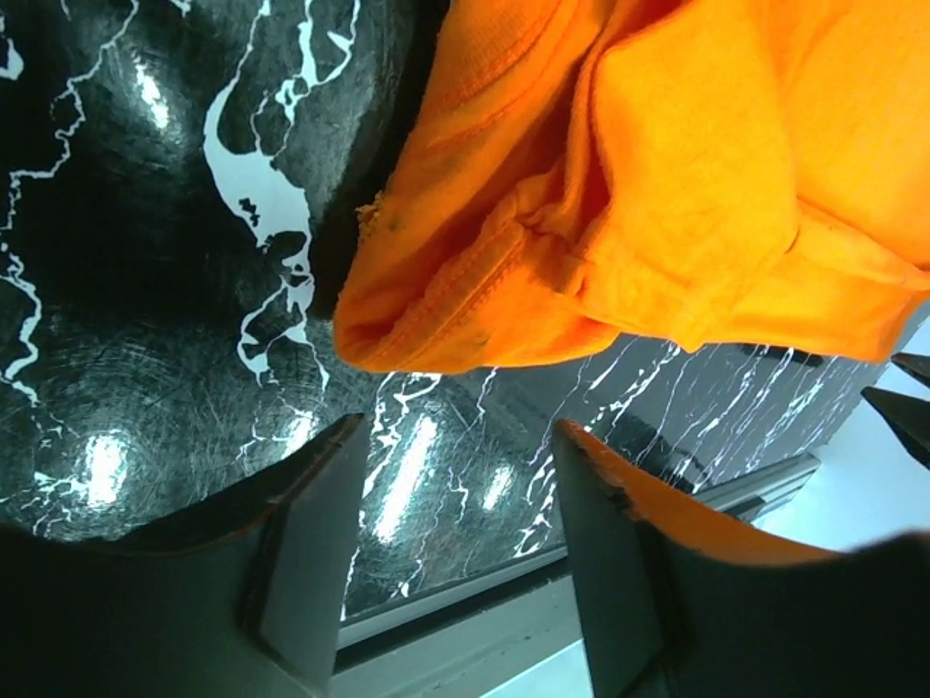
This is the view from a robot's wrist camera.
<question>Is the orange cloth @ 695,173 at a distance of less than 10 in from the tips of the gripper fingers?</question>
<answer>Yep.</answer>
